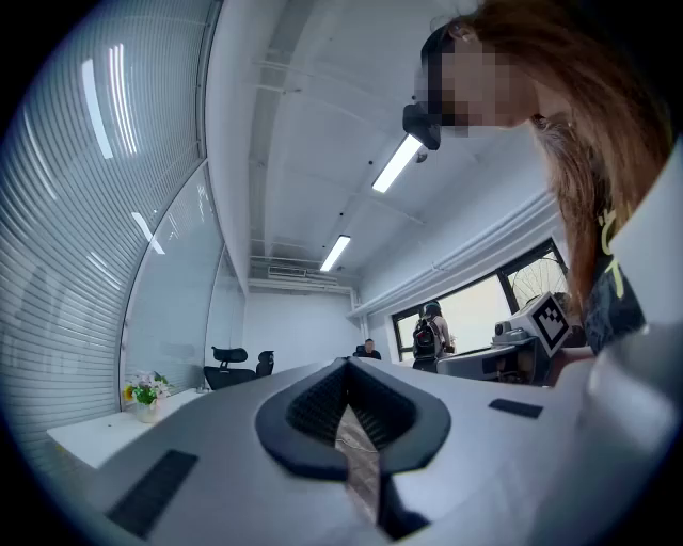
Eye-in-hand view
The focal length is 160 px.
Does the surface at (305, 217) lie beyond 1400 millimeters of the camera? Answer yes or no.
Yes.

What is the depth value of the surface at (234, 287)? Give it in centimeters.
Roughly 233.4 centimeters.

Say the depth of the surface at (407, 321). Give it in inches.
Roughly 140.4 inches.

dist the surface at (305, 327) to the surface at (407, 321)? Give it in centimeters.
Roughly 250.1 centimeters.

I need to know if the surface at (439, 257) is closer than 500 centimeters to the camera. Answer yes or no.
Yes.

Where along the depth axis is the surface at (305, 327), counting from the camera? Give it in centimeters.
Roughly 394.5 centimeters.

